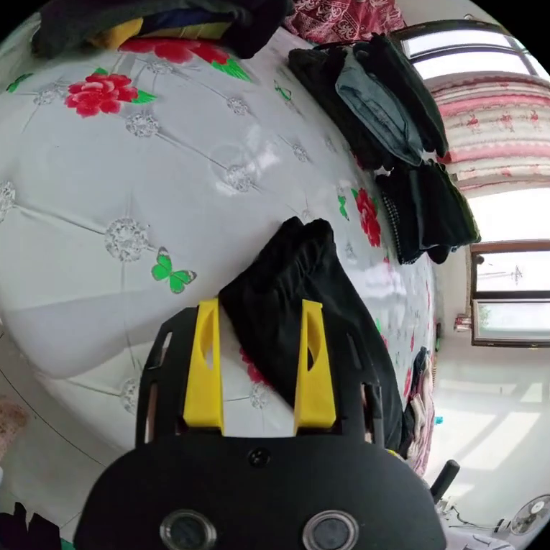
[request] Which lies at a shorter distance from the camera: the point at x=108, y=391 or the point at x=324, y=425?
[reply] The point at x=324, y=425 is closest.
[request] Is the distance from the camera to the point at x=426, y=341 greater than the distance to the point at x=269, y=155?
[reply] Yes
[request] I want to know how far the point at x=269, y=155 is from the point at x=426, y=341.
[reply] That's roughly 1.521 m.
